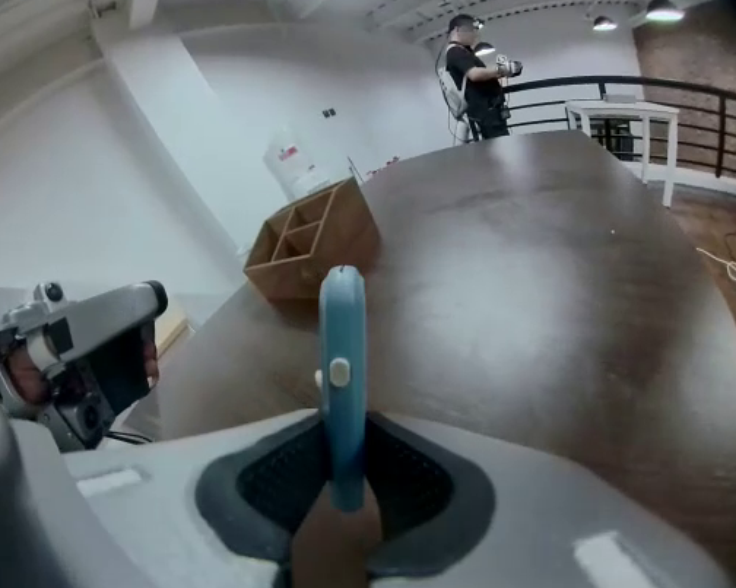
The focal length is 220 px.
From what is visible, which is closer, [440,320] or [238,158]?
[440,320]

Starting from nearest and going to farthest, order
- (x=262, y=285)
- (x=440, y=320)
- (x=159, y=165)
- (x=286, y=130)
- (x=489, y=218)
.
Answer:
(x=440, y=320) < (x=489, y=218) < (x=262, y=285) < (x=159, y=165) < (x=286, y=130)

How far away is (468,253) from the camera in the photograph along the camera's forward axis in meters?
0.263

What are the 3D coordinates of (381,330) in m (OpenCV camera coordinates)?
(0.015, 0.037, 0.223)

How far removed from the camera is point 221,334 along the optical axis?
362 millimetres

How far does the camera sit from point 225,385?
24.6cm

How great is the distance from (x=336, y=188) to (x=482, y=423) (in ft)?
1.018

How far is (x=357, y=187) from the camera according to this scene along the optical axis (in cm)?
33.1

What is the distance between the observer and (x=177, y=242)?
4.064 ft

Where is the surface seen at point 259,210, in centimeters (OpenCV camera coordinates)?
(-80.0, -63.3, 147.8)

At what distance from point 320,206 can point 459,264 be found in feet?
0.717

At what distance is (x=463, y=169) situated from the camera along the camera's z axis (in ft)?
1.720

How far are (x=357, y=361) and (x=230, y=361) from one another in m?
0.296

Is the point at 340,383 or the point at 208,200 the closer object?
the point at 340,383

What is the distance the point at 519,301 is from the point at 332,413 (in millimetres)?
189

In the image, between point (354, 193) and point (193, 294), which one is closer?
point (354, 193)

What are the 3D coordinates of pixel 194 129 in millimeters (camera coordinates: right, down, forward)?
(-1110, -1123, 1011)

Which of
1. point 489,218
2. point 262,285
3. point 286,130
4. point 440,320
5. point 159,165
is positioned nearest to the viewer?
point 440,320

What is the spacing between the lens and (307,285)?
301 mm

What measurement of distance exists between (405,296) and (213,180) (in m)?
1.619

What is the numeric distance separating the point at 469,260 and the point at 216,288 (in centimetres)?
181.2

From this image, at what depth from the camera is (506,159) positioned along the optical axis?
484mm

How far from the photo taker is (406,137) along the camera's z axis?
314.3 centimetres
